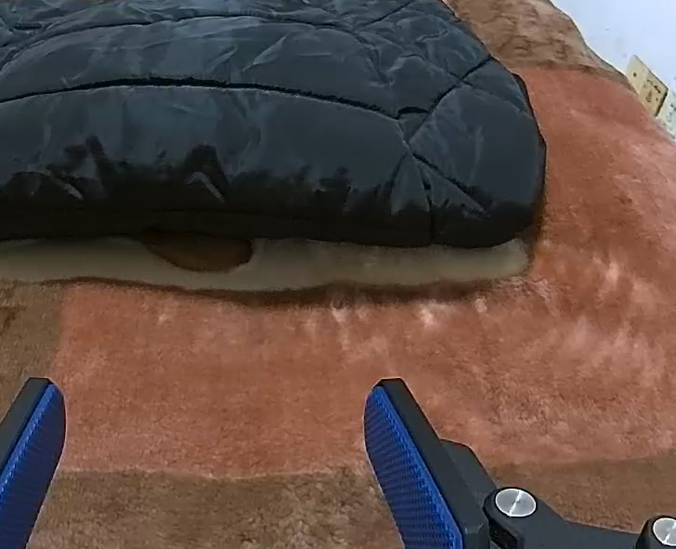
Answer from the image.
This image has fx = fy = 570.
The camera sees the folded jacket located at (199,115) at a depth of 12.4 inches.
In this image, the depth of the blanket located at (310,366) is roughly 12.6 inches.
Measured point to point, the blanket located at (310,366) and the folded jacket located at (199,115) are 6.2 inches apart.
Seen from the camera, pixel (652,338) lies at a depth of 13.7 inches.
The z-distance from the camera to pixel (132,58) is 12.7 inches.
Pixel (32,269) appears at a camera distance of 13.2 inches.
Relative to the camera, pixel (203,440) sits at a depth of 10.7 inches.
